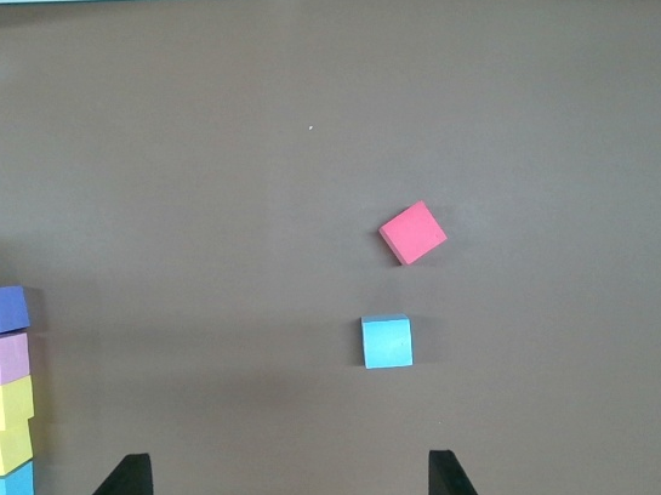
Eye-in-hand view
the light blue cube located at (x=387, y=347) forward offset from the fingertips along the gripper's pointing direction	42.8 centimetres
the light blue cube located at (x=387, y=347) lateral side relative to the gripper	right
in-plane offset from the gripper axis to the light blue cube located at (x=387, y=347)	9.8 centimetres to the right / 6.4 centimetres down
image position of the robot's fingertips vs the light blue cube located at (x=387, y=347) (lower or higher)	lower
